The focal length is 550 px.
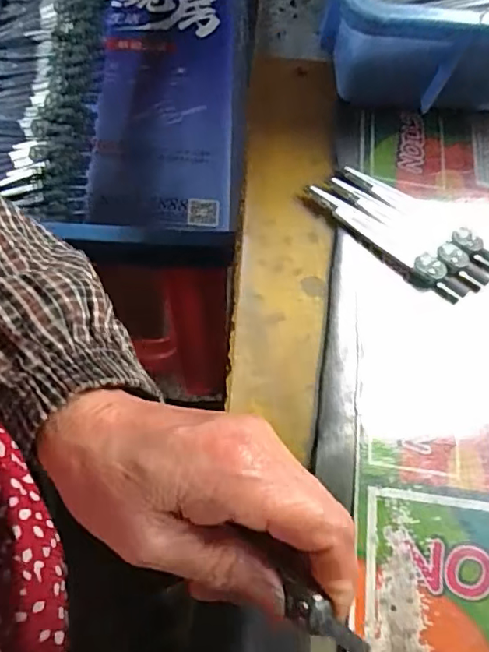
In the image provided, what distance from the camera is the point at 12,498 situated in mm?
344

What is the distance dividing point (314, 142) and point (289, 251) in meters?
0.08

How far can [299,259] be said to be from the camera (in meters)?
0.33

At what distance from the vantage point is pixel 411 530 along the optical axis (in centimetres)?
27.2

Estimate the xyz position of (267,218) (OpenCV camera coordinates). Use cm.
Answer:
(1.3, -6.4, 32.8)

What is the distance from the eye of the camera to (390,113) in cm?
37.1

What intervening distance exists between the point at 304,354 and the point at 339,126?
0.16 m

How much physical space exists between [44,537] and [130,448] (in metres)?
0.20

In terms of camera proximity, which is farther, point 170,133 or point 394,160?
point 170,133

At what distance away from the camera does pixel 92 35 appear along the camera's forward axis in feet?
1.76

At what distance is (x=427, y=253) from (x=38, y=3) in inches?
19.26

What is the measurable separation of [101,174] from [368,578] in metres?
0.43

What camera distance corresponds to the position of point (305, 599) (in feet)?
0.63

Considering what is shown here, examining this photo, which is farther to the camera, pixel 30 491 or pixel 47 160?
pixel 47 160

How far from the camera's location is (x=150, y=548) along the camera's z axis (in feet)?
0.61

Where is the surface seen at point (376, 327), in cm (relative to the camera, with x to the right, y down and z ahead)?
(7.3, 0.1, 31.1)

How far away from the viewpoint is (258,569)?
0.643ft

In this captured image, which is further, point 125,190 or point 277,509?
point 125,190

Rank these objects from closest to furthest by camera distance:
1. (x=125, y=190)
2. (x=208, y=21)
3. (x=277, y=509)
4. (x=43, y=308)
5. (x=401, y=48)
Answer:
1. (x=277, y=509)
2. (x=43, y=308)
3. (x=401, y=48)
4. (x=125, y=190)
5. (x=208, y=21)

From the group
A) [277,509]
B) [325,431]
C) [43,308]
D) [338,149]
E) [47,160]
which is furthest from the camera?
[47,160]

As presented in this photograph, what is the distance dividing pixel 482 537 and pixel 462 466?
34mm

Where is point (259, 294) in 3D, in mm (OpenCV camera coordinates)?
(8, -18, 314)

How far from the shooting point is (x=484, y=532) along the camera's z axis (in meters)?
0.28
